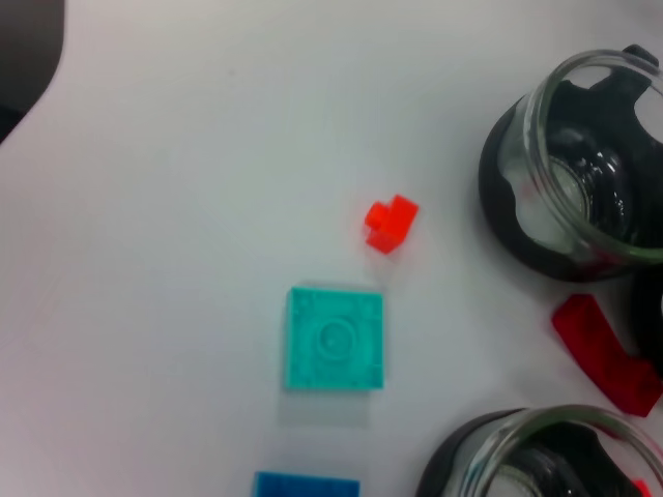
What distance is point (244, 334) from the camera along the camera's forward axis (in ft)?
0.676

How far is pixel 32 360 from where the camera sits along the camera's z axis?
0.613ft

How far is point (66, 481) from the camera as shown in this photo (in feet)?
0.595

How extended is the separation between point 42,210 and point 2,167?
0.061 ft

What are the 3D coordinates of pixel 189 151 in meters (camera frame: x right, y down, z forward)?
(-0.051, -0.034, 0.217)

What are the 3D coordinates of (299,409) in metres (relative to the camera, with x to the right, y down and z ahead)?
(-0.012, 0.052, 0.205)

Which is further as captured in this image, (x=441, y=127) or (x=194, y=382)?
(x=441, y=127)

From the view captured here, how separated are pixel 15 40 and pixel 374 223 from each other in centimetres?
13.4

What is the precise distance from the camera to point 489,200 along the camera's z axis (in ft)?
0.741

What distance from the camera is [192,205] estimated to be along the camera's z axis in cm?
21.3

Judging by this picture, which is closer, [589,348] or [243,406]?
[243,406]

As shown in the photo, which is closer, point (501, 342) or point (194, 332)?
point (194, 332)

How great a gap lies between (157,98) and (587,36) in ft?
0.624

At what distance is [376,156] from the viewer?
9.34 inches

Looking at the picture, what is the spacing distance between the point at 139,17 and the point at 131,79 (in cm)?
2.5

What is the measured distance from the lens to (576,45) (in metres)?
0.280

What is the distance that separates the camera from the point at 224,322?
205mm

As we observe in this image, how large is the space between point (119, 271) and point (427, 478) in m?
0.120

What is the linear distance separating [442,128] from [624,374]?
11.4 cm

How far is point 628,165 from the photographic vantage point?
0.243m

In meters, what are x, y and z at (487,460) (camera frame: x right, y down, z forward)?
(0.043, 0.060, 0.181)
